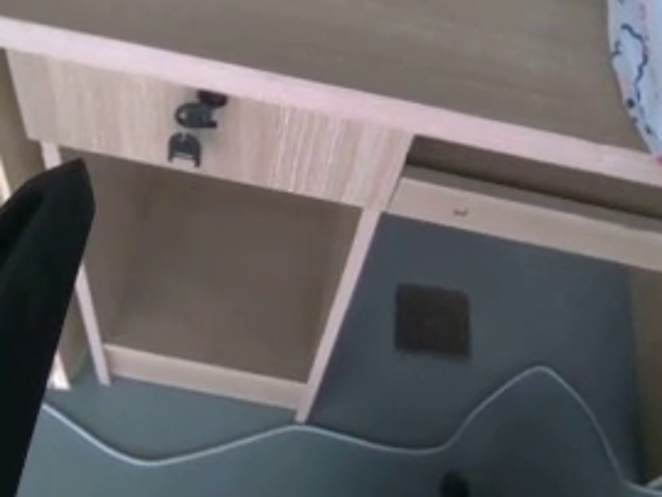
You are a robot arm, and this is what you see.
delta depth the point at (323, 481) vs the point at (203, 57)? A rough figure will do. Tell me briefly. 23 in.
Checking: how far is the point at (572, 193) from my camera right now? A rough figure will do. Answer in a sentence. The camera is 24 in from the point at (572, 193).
Which object has the greater depth, the point at (486, 205) or the point at (252, 55)? Tell me briefly. The point at (486, 205).
If I'm looking through this camera, how far away is the point at (481, 451)? A rough figure will do. Answer in a sentence. It's 45 in away.
distance from camera to the point at (33, 134)? A rough figure will do. Answer in a sentence. The point at (33, 134) sits about 24 in away.
